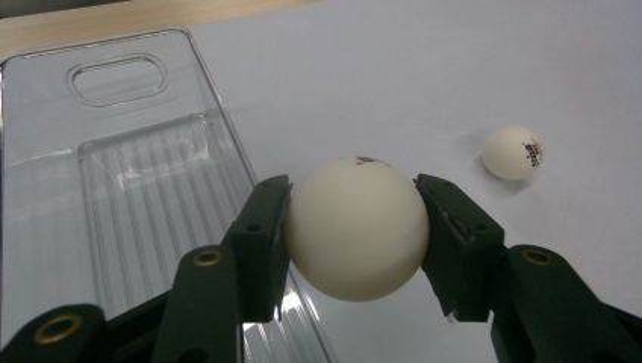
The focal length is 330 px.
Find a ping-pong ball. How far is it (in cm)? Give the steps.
Location: (514, 147)
Opposite edges: (512, 126), (512, 179)
Size in the image = 179 − 126 = 53 px
Real size ≈ 3.7 cm
Distance from the camera = focal length × real size / size in the image = 330 × 3.7 / 53 = 23.0 cm
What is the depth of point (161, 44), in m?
0.204
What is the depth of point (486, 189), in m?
0.246
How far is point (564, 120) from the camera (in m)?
0.295
